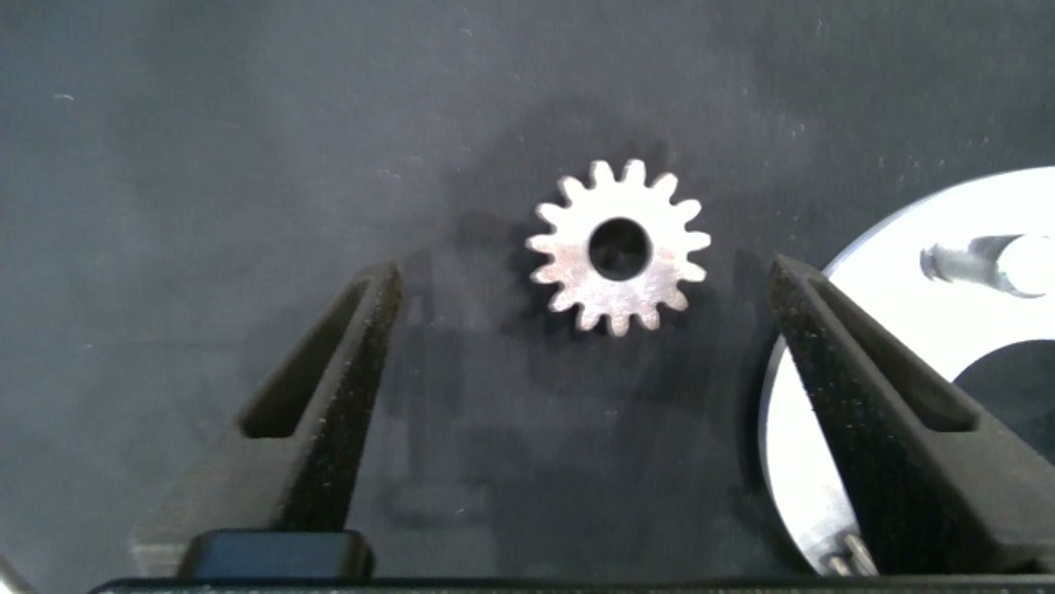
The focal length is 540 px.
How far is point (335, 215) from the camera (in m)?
0.150
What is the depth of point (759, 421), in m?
0.150
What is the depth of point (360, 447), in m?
0.097
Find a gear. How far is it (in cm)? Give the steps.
Position in the image: (620, 220)
Opposite edges: (607, 316), (630, 161)
Span in pixels = sqrt((630 - 607)^2 + (316 - 161)^2) = 157 px
Real span ≈ 3.8 cm
Distance from the camera = focal length * real span / span in pixels = 540 * 3.8 / 157 = 13.1 cm
